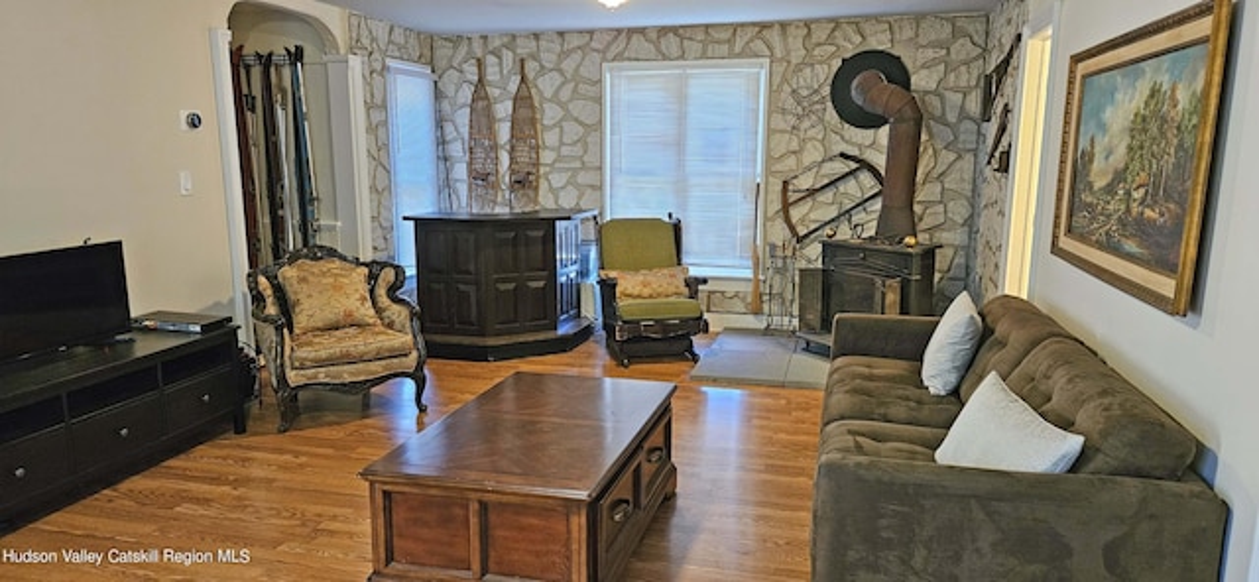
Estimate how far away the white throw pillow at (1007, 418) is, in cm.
205.3
